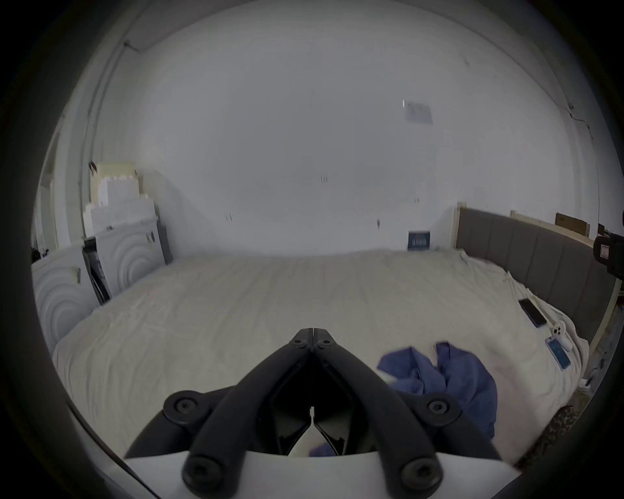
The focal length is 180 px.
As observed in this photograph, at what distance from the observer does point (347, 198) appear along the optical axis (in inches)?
42.57

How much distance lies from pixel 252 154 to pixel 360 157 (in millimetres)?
670

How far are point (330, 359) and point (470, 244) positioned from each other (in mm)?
1236

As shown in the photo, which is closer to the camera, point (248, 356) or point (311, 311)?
point (248, 356)

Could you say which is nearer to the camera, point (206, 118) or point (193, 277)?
point (193, 277)

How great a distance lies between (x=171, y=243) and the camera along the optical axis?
1.220 m

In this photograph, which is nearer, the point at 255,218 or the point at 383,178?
the point at 383,178

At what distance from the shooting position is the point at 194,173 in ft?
3.463

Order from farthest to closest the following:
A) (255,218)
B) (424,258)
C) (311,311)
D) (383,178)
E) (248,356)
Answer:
(255,218), (383,178), (424,258), (311,311), (248,356)

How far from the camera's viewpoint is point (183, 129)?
3.117 feet

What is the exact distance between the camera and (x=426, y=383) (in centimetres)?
27.0

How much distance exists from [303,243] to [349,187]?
0.457m

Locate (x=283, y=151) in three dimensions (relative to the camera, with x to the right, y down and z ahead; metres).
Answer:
(-0.178, -0.602, 1.009)

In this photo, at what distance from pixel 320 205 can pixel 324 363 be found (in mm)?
1078

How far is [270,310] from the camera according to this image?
57.5 cm

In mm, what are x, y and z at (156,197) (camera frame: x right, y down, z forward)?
(-1279, -434, 1109)

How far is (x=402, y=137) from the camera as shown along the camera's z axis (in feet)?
3.101

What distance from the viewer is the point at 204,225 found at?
3.828 feet

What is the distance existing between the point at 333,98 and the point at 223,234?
115.8cm

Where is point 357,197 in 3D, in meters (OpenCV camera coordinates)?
(0.275, -0.321, 1.079)

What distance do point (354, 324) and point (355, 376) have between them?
47.0cm

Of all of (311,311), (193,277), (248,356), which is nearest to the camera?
(248,356)

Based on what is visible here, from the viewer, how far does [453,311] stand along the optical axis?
0.471 meters
